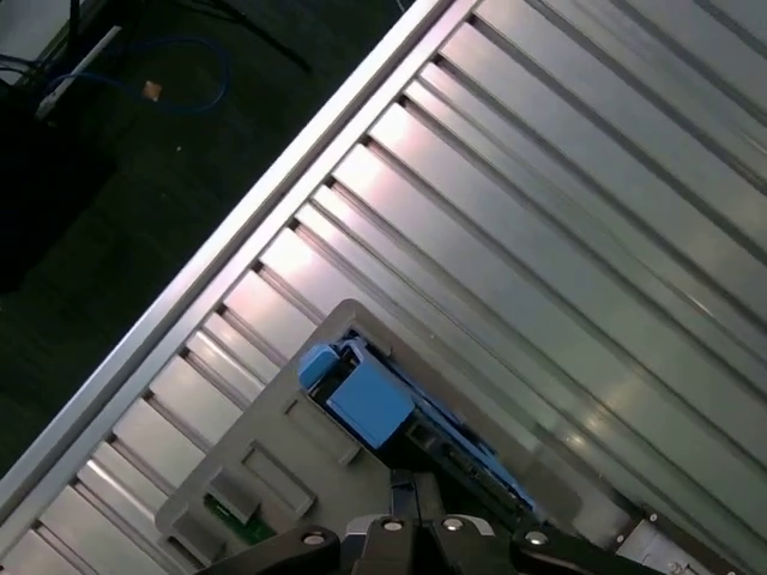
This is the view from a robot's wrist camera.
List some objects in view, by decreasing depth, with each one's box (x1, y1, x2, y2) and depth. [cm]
1. gray plastic tray: [156, 301, 508, 564]; 32.0 cm
2. green circuit board: [204, 495, 276, 545]; 30.4 cm
3. blue and black device: [298, 331, 535, 523]; 17.4 cm

